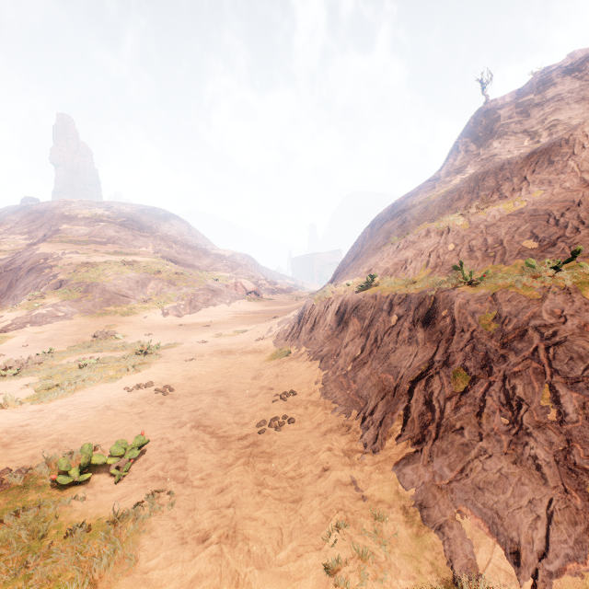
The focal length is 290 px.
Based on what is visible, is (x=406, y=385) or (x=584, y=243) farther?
(x=584, y=243)

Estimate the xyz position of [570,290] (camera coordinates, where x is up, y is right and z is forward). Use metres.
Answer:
(0.06, 4.20, 4.48)

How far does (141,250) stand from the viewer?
51.0m

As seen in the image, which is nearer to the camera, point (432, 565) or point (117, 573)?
point (432, 565)

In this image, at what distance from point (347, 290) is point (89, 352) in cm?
1315

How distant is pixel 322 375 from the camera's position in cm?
755

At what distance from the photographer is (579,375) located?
348cm

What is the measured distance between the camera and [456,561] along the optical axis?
2.70m

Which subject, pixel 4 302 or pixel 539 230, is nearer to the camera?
pixel 539 230

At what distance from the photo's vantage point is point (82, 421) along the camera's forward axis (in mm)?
6910

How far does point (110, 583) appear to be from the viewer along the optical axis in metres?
2.95

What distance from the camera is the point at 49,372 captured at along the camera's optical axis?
444 inches

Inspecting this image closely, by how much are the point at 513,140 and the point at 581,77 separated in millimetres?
7441

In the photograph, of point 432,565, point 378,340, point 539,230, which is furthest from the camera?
point 539,230

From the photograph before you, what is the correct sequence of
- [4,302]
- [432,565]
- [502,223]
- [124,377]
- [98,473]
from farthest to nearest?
[4,302] → [124,377] → [502,223] → [98,473] → [432,565]

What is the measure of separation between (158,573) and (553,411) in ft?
15.1

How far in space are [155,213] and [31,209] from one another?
2470 centimetres

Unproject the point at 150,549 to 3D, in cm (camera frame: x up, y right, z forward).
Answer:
(-289, -163, 334)

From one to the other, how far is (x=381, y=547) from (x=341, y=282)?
1168 cm

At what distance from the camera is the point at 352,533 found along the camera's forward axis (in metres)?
3.21

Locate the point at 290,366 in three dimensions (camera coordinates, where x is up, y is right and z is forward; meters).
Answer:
(-2.18, -0.12, 8.88)

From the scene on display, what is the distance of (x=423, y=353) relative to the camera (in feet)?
18.0

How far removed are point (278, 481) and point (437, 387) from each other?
275 centimetres
